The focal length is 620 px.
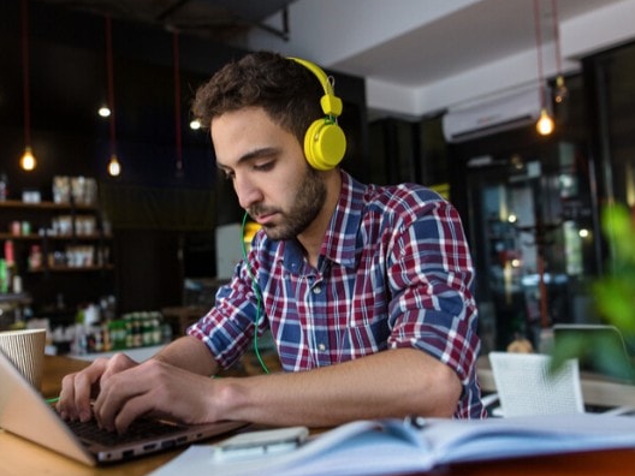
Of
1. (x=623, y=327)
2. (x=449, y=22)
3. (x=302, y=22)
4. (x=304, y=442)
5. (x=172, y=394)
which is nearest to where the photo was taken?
(x=623, y=327)

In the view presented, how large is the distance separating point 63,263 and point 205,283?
4.60ft

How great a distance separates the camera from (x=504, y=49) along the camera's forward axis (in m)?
5.26

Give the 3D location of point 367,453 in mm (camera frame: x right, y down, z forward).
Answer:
(43, 189, 543)

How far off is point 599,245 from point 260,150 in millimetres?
4163

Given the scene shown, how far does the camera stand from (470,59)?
5448mm

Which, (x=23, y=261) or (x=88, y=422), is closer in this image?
(x=88, y=422)

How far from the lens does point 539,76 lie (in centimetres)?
519

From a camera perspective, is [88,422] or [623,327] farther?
[88,422]

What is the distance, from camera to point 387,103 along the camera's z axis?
600 cm

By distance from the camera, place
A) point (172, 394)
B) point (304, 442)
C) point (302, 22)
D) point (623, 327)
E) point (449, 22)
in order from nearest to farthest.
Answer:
point (623, 327)
point (304, 442)
point (172, 394)
point (449, 22)
point (302, 22)

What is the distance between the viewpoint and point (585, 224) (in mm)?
5007

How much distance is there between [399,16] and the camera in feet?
15.7

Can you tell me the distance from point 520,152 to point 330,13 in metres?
2.05

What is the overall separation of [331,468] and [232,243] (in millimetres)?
6031

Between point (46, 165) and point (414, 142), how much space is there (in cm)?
370

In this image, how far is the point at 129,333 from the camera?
5.37 meters

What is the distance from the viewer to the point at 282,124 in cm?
136

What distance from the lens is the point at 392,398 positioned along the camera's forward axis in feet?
2.93

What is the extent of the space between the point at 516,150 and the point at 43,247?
4417 mm

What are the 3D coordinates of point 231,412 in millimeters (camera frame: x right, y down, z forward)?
(-119, 241, 846)

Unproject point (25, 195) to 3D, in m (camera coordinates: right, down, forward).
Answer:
(-2.74, -0.40, 5.72)
